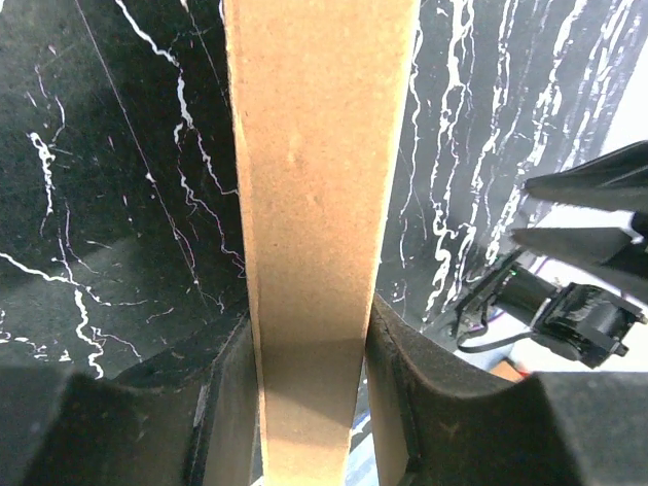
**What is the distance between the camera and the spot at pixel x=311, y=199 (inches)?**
3 in

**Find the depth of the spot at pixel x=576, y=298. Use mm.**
459 mm

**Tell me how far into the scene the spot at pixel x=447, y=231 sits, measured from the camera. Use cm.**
36 cm

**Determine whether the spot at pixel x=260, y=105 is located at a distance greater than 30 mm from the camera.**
yes

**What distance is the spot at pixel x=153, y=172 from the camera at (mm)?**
153 mm

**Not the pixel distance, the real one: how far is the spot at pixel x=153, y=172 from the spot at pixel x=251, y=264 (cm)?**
8 cm

